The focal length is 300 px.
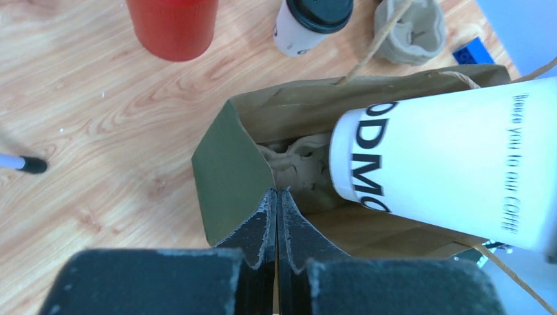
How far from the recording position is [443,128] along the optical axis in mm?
136

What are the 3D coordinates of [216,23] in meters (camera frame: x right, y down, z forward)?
(-0.090, -0.195, 0.434)

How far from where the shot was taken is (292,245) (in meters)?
0.080

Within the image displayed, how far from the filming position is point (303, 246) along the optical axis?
0.080 metres

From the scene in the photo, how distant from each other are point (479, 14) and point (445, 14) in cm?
9.2

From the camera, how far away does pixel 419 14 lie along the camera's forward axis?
1.566ft

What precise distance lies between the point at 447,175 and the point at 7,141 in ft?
1.461

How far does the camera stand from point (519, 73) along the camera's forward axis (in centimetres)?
62.3

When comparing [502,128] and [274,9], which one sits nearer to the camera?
[502,128]

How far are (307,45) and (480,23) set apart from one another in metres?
0.426

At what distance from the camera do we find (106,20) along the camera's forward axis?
0.390 metres

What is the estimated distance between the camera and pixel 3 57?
352mm

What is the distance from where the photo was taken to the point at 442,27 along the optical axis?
460 millimetres

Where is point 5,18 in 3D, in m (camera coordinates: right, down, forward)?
(-0.328, -0.166, 0.357)

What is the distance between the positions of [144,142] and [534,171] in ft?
1.275

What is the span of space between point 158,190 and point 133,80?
5.90 inches

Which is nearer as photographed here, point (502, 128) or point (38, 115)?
point (502, 128)

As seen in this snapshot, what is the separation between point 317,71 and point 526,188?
0.393 meters

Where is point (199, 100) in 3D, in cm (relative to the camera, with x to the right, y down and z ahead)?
(-11.0, -7.9, 41.4)

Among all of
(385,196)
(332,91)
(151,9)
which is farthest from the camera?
(151,9)

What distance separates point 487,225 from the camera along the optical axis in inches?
5.05

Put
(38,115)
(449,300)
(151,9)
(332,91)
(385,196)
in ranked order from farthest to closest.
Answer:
(38,115)
(151,9)
(332,91)
(385,196)
(449,300)

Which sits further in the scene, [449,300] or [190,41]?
[190,41]
